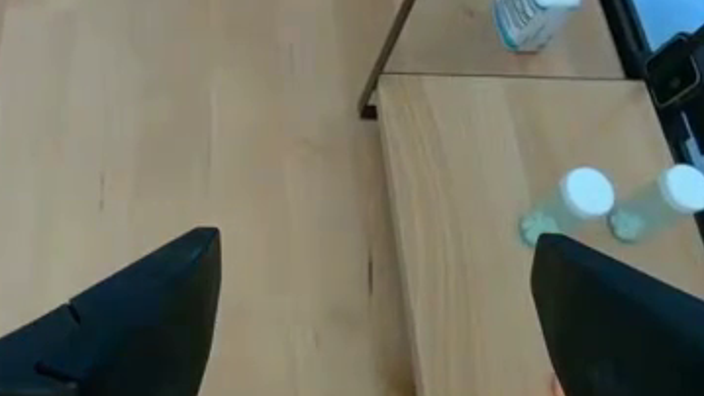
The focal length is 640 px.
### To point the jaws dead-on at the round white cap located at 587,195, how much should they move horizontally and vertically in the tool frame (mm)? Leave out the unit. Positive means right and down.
(+125, +76)

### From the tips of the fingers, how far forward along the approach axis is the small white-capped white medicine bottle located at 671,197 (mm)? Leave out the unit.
212

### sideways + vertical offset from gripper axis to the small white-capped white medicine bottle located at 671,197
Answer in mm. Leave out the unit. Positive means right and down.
(+175, +82)

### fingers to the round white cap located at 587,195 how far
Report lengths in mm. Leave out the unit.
247

